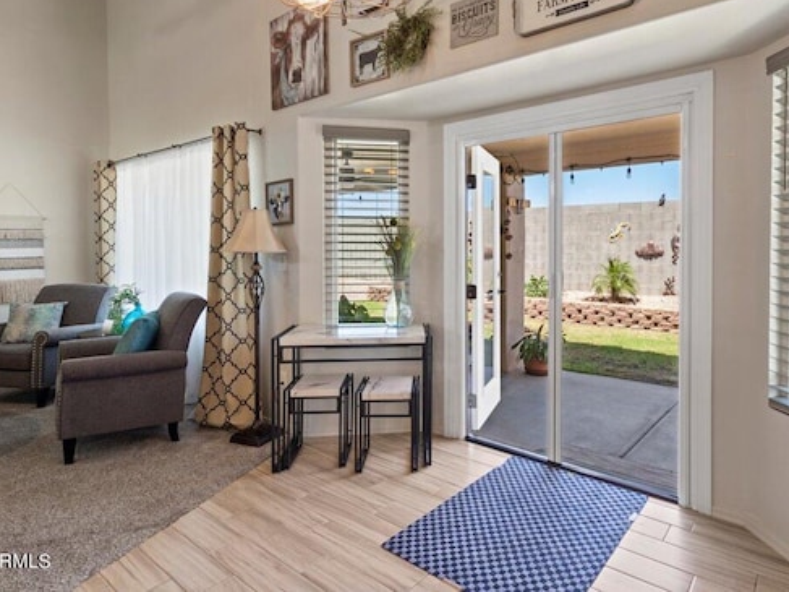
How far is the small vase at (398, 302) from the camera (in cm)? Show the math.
Opposite edges: (398, 278), (398, 326)
Physical size ≈ 31.8 cm
Size in the image = 326 − 278 = 48 px
Focal length ≈ 470 px
Depth = focal length × physical size ÷ size in the image = 470 × 31.8 ÷ 48 = 311.4 cm
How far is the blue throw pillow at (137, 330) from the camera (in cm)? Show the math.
Opposite edges: (113, 352), (157, 312)
Physical size ≈ 39.4 cm
Size in the image = √((157 − 113)² + (352 − 312)²) = 59 px
Depth = focal length × physical size ÷ size in the image = 470 × 39.4 ÷ 59 = 313.9 cm
